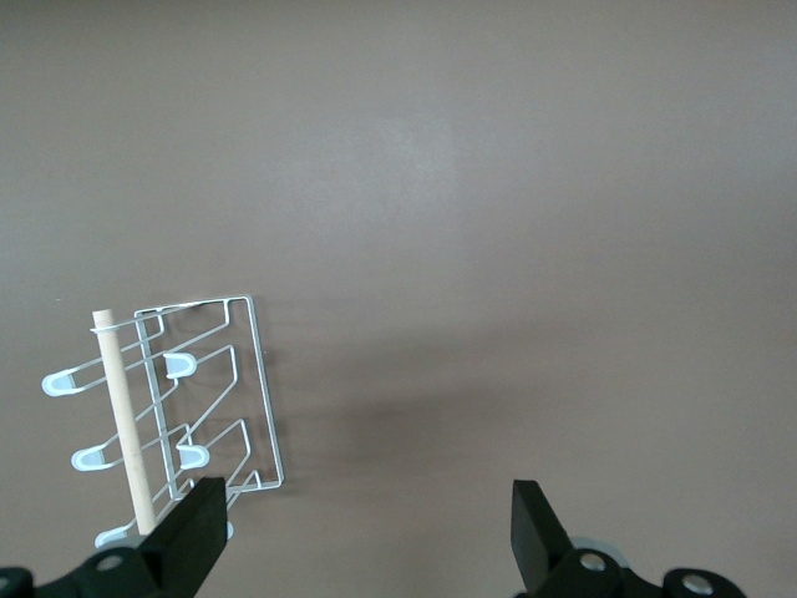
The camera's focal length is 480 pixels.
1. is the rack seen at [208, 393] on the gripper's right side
no
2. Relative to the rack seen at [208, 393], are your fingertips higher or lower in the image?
lower
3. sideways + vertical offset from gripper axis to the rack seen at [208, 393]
left: 0.214 meters / down: 0.074 meters
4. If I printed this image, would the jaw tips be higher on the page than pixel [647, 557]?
yes
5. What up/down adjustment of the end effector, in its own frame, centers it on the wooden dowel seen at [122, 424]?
down: 0.053 meters
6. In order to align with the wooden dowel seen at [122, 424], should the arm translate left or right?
left
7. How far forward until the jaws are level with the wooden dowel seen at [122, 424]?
0.216 meters
